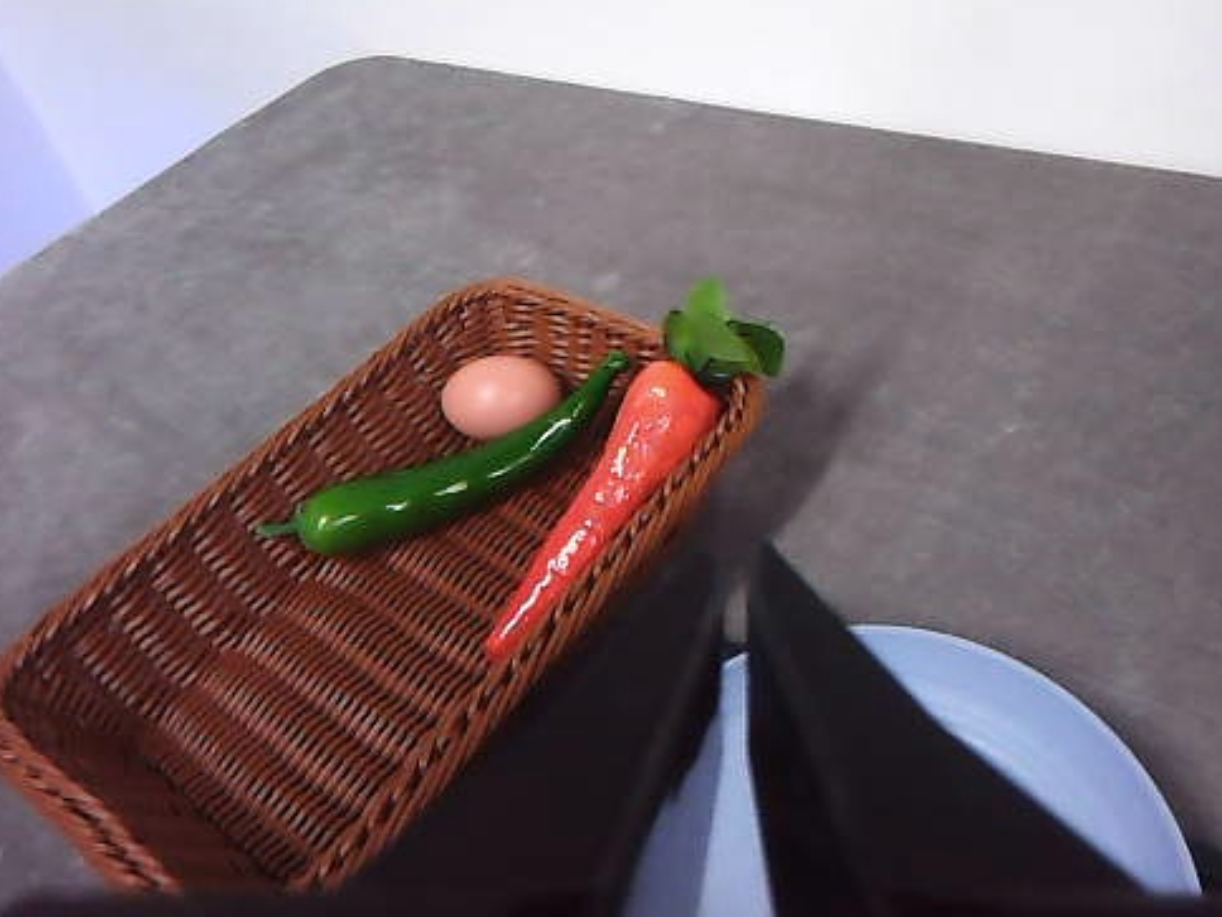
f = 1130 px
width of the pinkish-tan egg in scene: 5.2 centimeters.
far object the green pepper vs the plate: The green pepper.
